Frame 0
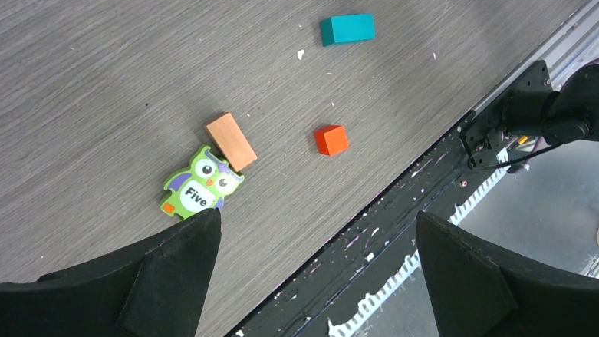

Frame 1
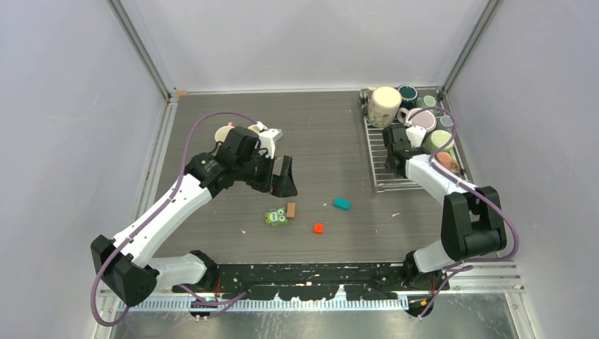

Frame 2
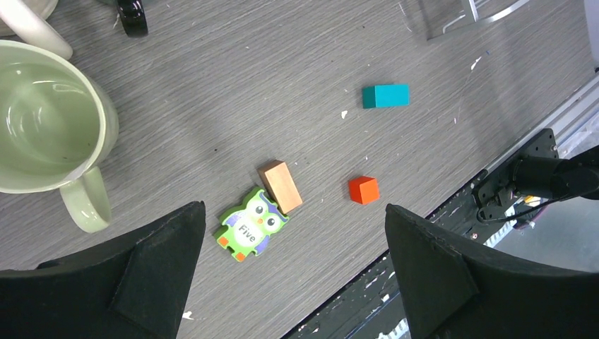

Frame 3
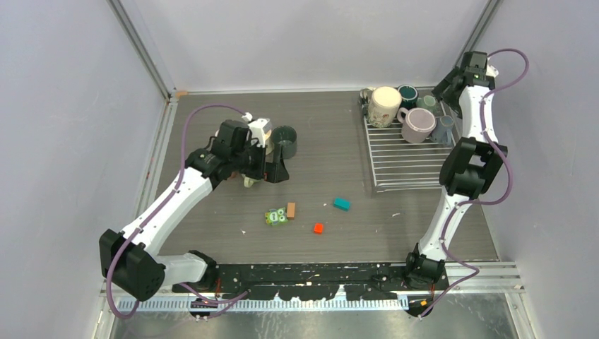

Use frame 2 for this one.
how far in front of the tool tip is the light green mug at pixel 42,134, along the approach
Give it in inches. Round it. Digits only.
4

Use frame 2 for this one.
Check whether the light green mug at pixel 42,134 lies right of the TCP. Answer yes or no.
no

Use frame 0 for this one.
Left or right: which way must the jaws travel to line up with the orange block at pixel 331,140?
right

